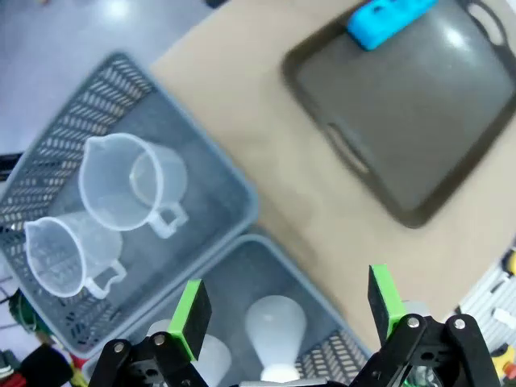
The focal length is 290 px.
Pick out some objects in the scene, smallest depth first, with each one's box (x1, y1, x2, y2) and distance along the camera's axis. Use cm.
- blue plastic object: [347, 0, 437, 51]; 30.0 cm
- clear plastic measuring cup: [24, 211, 127, 299]; 32.8 cm
- gray plastic basket: [296, 329, 368, 385]; 33.5 cm
- dark gray tray: [283, 0, 516, 227]; 36.5 cm
- clear plastic measuring cup: [79, 133, 188, 239]; 37.3 cm
- gray plastic basket: [0, 53, 258, 358]; 37.8 cm
- gray plastic basket: [121, 234, 368, 386]; 38.6 cm

